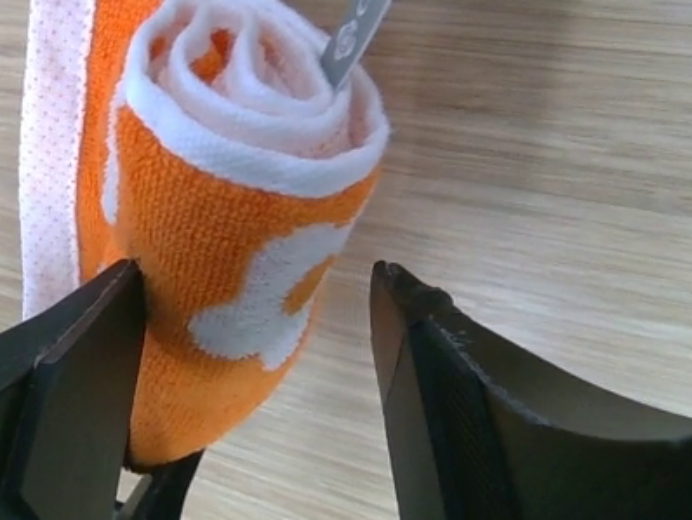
Let me know the depth of the towel @ (193, 150). (in cm) No need to be exact. Just the number. 11
How much lateral travel brings the tool tip in line with the towel @ (193, 150)? (in cm) No need to be exact. left: 1
